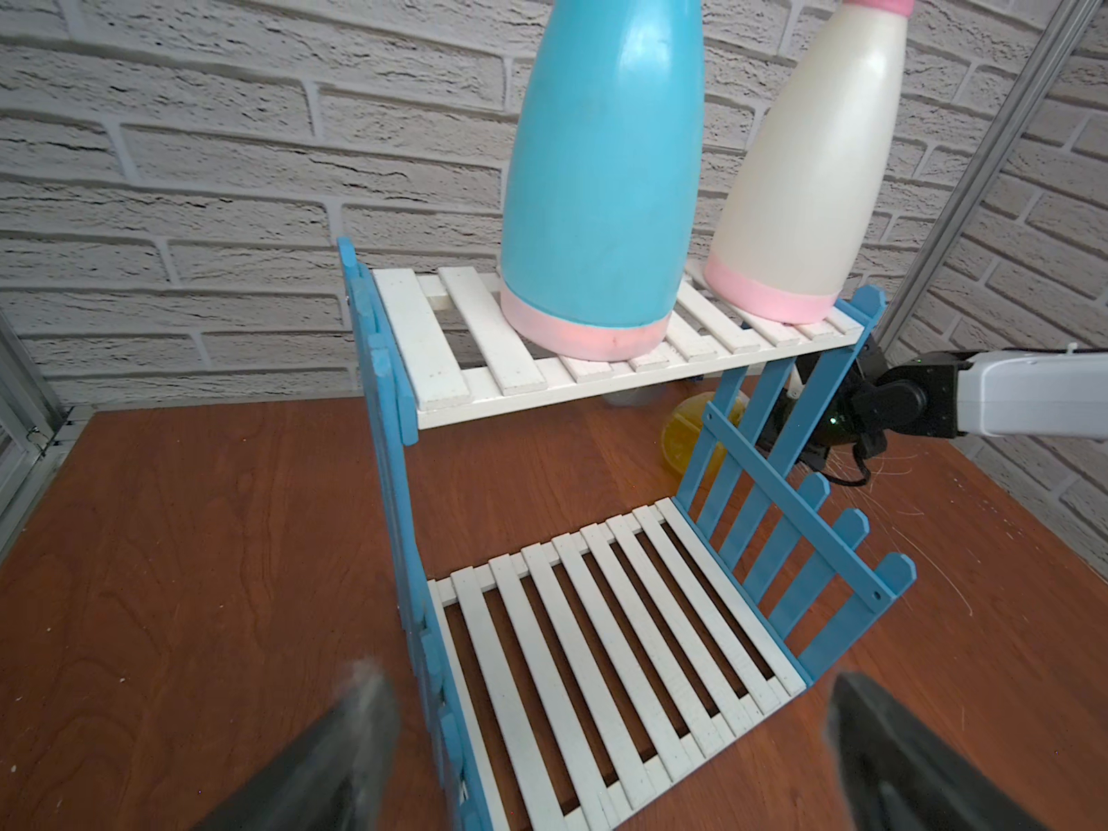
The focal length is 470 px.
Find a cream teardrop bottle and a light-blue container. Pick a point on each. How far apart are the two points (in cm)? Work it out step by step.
Cream teardrop bottle: at (800, 200), depth ≈ 24.0 cm
Light-blue container: at (606, 154), depth ≈ 15.8 cm
Difference in the image plane ≈ 10.1 cm
Depth difference = 24.0 − 15.8 = 8.2 cm
Straight-line distance = √(difference in the image plane² + depth difference²) = √(10.1² + 8.2²) = 13.0 cm
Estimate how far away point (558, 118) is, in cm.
15.9
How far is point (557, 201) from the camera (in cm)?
16.9
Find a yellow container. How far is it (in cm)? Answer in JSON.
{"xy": [676, 451], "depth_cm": 59.5}
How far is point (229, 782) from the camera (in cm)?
29.5
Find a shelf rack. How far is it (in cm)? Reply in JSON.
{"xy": [422, 390], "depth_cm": 16.9}
